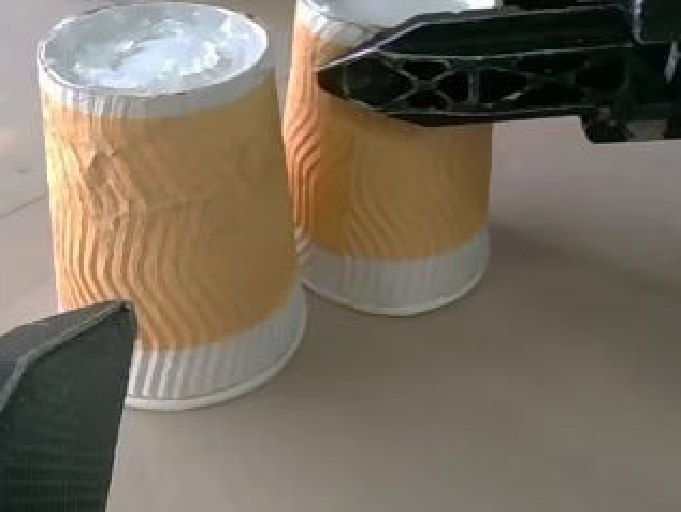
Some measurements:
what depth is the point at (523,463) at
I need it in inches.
Roughly 8.8 inches.
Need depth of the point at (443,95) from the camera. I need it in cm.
The point at (443,95) sits about 21.7 centimeters away.
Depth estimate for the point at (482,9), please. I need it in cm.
21.2 centimeters, roughly.
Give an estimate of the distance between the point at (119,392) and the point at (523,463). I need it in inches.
I get 6.0 inches.
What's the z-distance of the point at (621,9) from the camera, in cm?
I'd estimate 20.4 centimeters.
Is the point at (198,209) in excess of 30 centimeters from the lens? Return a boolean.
false
